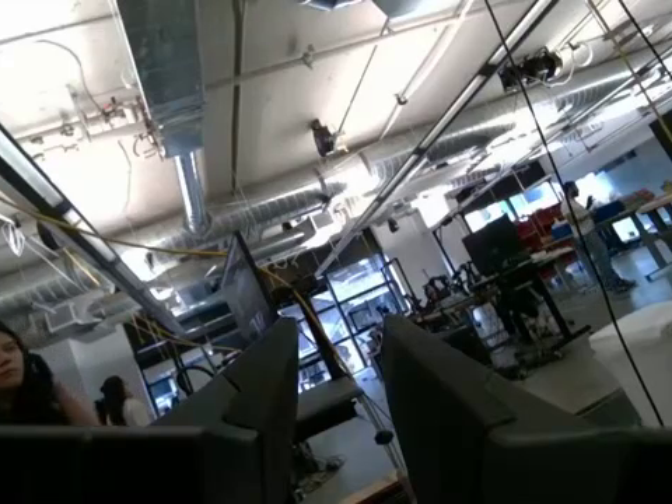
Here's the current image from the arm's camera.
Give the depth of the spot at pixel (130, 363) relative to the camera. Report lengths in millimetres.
4906
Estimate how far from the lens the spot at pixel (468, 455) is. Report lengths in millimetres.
67
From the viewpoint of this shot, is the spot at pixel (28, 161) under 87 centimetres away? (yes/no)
No
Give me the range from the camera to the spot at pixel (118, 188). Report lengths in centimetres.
361
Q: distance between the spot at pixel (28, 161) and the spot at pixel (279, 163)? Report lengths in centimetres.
267
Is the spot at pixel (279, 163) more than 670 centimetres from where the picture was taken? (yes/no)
No
